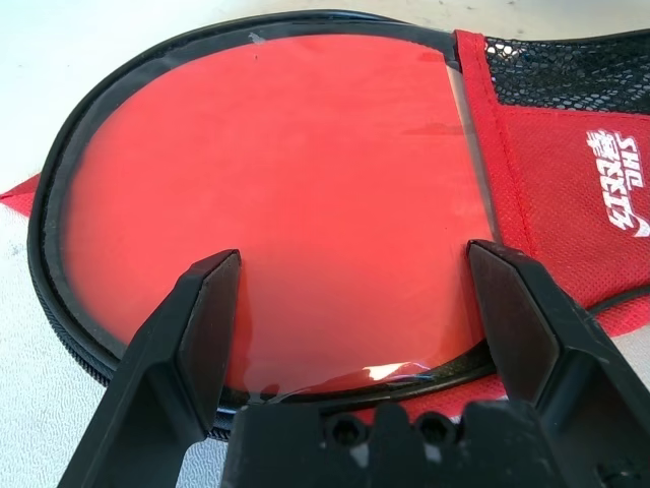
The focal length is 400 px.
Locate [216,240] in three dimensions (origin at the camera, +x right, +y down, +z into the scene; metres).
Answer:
(-0.036, -0.002, 0.135)

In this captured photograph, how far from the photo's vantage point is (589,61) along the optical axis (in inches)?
6.41

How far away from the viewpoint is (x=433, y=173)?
0.14 meters

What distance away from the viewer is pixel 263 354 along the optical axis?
0.377 ft

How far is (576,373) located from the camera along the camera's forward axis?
0.07m

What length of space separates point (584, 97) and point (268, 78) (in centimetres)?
12.6

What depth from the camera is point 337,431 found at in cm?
6.1

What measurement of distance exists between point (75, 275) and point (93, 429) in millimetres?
81

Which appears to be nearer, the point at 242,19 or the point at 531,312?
the point at 531,312

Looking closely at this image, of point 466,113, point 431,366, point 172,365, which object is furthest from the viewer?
point 466,113

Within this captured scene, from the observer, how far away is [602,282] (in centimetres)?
11.9

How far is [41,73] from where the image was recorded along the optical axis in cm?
19.0

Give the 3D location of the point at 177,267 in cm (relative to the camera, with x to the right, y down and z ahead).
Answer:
(-4.8, 0.7, 13.0)

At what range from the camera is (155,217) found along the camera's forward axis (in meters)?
0.14

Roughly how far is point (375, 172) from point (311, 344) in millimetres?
66

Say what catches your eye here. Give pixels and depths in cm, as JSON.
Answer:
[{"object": "ping-pong paddle", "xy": [275, 193], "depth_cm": 14.2}]

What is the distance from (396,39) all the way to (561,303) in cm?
14.1

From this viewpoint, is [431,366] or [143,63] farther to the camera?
[143,63]
